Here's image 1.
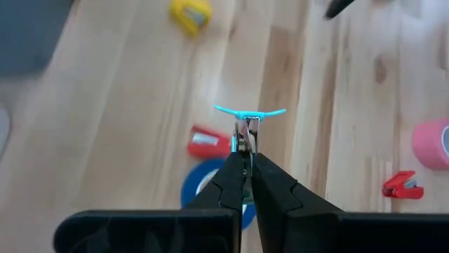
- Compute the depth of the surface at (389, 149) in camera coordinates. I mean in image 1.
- ~27.1 centimetres
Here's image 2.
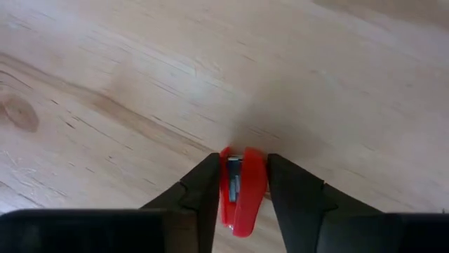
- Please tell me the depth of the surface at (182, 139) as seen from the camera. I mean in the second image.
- ~12.2 centimetres
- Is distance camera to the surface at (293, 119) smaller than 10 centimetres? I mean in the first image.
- nope
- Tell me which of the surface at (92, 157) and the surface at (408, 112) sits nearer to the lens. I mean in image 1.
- the surface at (92, 157)
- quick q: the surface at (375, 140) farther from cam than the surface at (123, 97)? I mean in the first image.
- yep
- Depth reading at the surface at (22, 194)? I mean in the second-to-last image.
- ~16.9 centimetres
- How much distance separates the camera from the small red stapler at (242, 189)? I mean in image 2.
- ~10.0 centimetres
